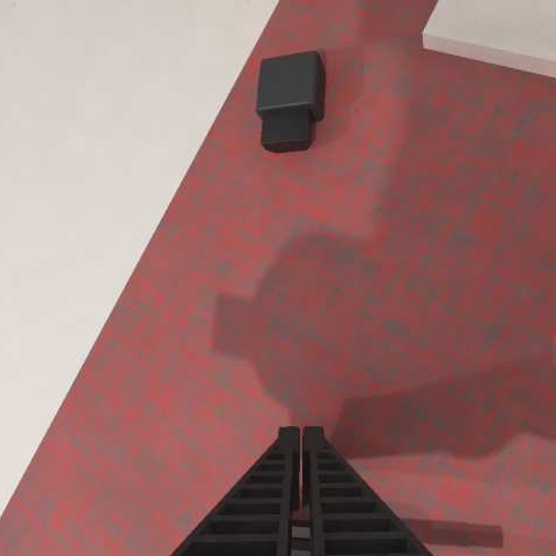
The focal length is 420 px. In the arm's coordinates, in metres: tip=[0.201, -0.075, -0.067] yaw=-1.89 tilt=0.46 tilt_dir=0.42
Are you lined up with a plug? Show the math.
Plug: at (290, 100)
Spot straight below the gripper: (310, 448)
Gap right in the picture: about -0.003 m
Gap up in the picture: about 0.133 m
Picture right, in the arm's axes = (cos(yaw), sin(yaw)) = (cos(-1.89), sin(-1.89)) = (-0.314, -0.949)
Picture up, in the arm's axes = (-sin(yaw), cos(yaw)) = (0.949, -0.314)
Move = gap right * picture right + gap up * picture up = -0.003 * (-0.314, -0.949) + 0.133 * (0.949, -0.314) = (0.127, -0.039) m
Goal = tip + move = (0.201, -0.075) + (0.127, -0.039) = (0.328, -0.114) m
Length of the move = sqrt(0.127^2 + (-0.039)^2) = 0.133 m
Lined up (within 0.02 m)? 0.133 >= 0.02, so no
